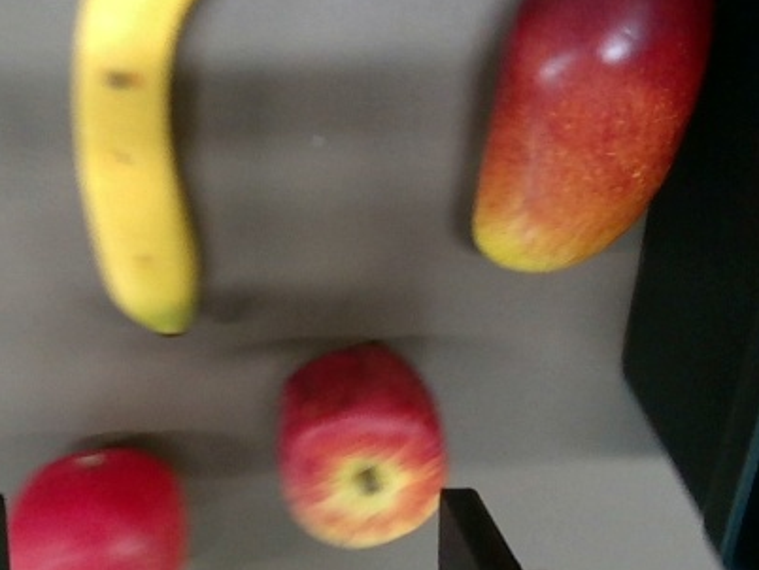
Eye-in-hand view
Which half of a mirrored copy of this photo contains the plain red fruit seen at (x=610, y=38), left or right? left
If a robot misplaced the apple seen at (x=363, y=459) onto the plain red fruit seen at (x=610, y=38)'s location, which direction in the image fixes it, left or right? left
